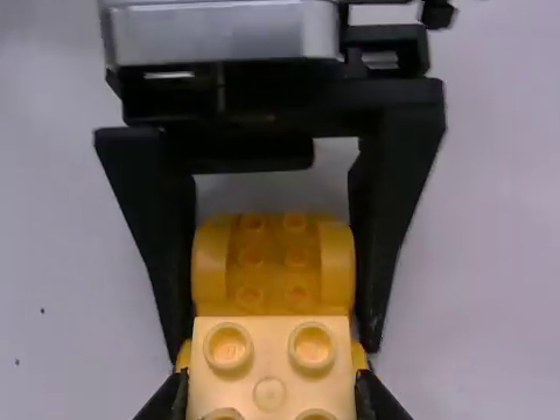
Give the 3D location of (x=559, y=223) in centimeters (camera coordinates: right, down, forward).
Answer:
(12.5, 0.6, 20.6)

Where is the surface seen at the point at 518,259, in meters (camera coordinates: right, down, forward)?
(0.100, 0.021, 0.192)

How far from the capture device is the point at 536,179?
0.224m

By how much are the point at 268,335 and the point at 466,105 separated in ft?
0.708

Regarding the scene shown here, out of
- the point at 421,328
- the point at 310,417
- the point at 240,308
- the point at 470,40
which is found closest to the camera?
the point at 310,417

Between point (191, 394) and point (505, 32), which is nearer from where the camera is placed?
point (191, 394)

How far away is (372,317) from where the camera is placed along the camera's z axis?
148 millimetres

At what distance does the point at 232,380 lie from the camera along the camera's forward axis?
87 mm

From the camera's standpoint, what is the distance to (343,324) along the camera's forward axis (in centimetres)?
9.5

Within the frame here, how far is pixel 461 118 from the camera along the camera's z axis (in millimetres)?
253

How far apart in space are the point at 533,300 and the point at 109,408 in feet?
0.538

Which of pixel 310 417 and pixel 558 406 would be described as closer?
pixel 310 417

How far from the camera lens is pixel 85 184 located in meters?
0.219

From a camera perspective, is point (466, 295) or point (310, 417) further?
point (466, 295)

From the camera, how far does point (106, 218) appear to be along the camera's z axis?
0.205 metres

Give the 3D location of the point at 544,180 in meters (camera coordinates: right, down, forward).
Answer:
(0.128, -0.014, 0.223)

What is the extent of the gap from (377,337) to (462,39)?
23.5 cm

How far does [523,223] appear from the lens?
0.205m

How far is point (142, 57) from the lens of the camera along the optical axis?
8.7 centimetres

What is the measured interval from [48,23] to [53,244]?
0.200 m

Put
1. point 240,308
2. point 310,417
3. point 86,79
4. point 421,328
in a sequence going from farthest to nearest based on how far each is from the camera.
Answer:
point 86,79 → point 421,328 → point 240,308 → point 310,417

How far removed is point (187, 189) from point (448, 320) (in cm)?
11.0

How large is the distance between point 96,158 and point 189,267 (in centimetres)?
11.6
